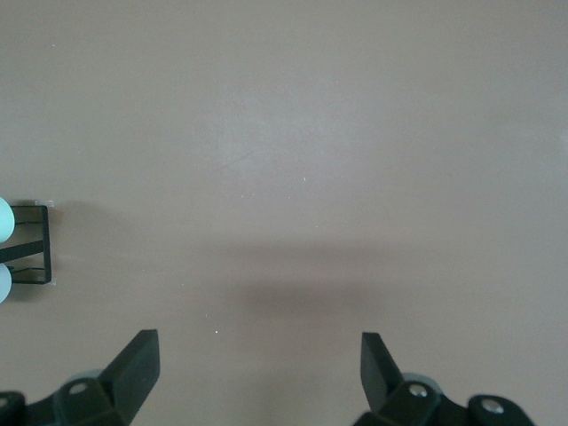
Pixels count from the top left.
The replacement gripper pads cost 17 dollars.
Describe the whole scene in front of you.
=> You are facing a plain, greyish-beige surface that is mostly empty, with soft shadows and a faint sheen. At the left edge there is a small black frame with two pale blue rounded shapes, partly out of view. Your two dark gripper fingers reach in from the bottom.
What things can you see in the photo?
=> A black frame with two pale blue rounded shapes beside it, a plain greyish surface, and your two dark gripper fingers.
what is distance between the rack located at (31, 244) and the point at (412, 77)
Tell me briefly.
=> 654 millimetres
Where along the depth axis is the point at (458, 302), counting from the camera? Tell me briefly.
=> That's 575 millimetres.
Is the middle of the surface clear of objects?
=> Yes, it's clear.
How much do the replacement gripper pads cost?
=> 17 dollars
